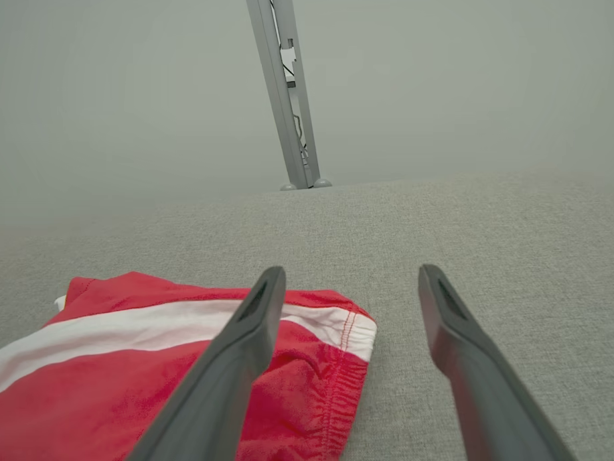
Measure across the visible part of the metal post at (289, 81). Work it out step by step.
Actual span ≈ 7.1 cm
Edges: (266, 86), (305, 78)
Span in pixels = sqrt((305 - 266)^2 + (86 - 78)^2) = 40 px
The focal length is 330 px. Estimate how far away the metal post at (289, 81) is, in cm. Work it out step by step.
Distance from the camera = focal length * actual span / span in pixels = 330 * 7.1 / 40 = 58.6 cm
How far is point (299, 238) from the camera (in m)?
0.309
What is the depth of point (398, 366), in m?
0.193
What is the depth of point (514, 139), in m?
0.660
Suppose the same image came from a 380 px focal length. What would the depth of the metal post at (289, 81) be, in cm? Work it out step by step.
Distance from the camera = focal length * actual span / span in pixels = 380 * 7.1 / 40 = 67.5 cm
